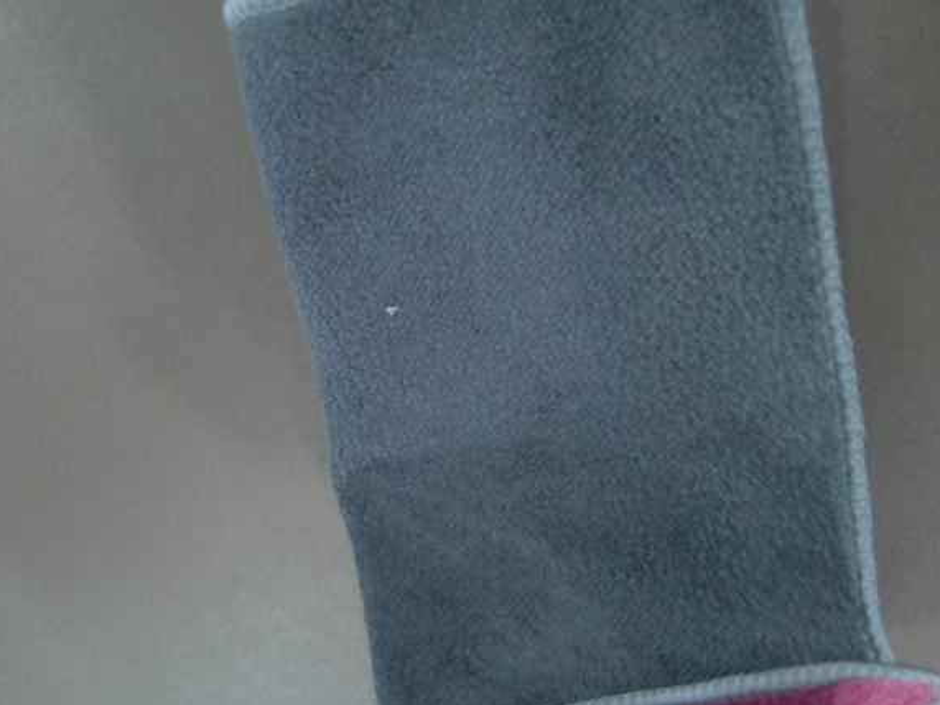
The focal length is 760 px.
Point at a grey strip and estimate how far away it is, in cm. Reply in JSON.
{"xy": [549, 412], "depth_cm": 19.5}
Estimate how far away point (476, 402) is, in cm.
20.0
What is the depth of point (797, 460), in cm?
18.2
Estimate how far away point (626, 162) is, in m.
0.173
